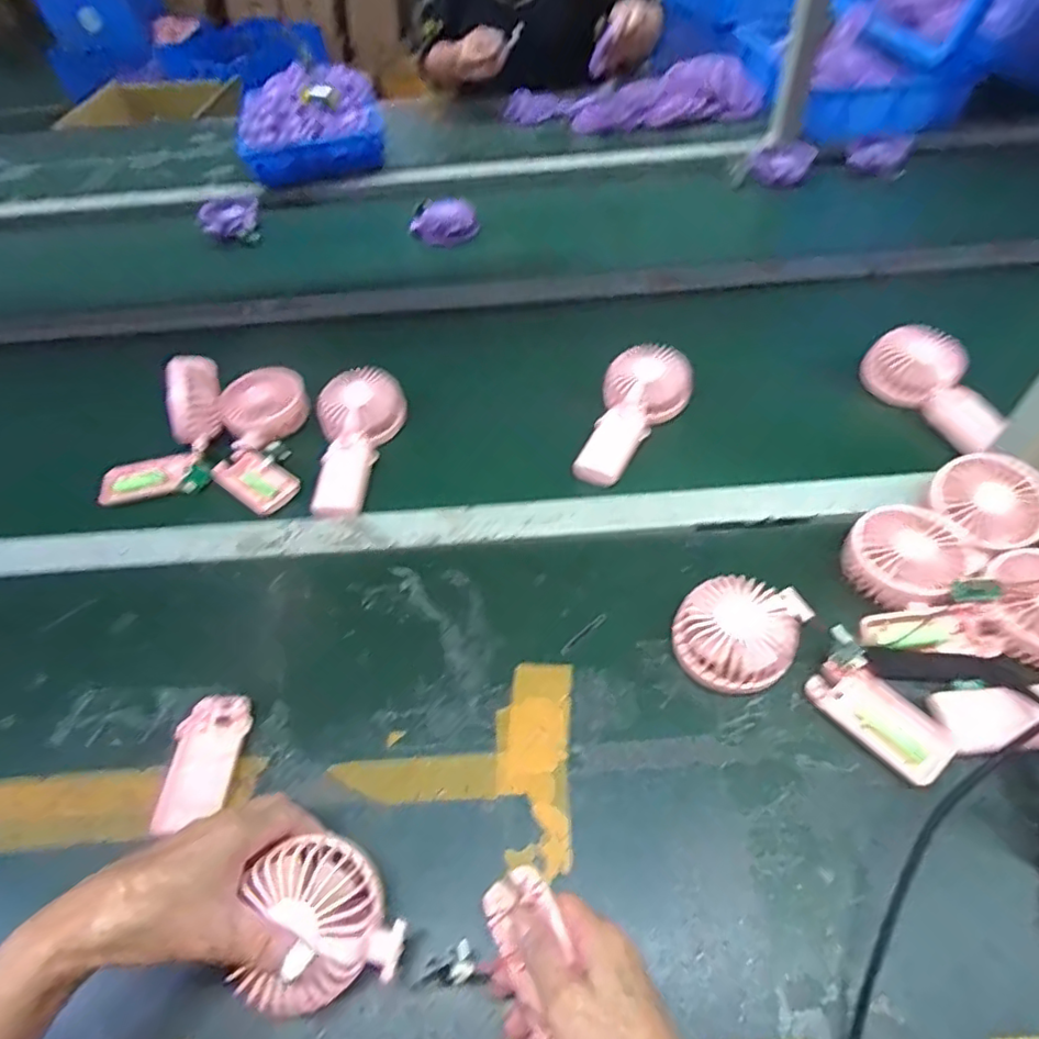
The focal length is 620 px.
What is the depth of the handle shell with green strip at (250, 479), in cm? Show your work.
Edge pixels: (226, 458), (284, 506)
Actual size ≈ 7.7 cm
Size in pixels = √((284 - 226)² + (506 - 458)²) = 75 px
Distance = focal length · actual size / size in pixels = 620 · 7.7 / 75 = 63.7 cm
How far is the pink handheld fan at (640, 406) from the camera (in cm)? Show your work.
Edge pixels: (658, 344), (607, 487)
Actual size ≈ 16.1 cm
Size in pixels = √((658 - 607)² + (487 - 344)²) = 152 px
Distance = focal length · actual size / size in pixels = 620 · 16.1 / 152 = 65.7 cm
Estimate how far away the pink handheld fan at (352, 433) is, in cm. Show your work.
Edge pixels: (364, 366), (355, 516)
Actual size ≈ 15.6 cm
Size in pixels = √((364 - 355)² + (516 - 366)²) = 150 px
Distance = focal length · actual size / size in pixels = 620 · 15.6 / 150 = 64.5 cm
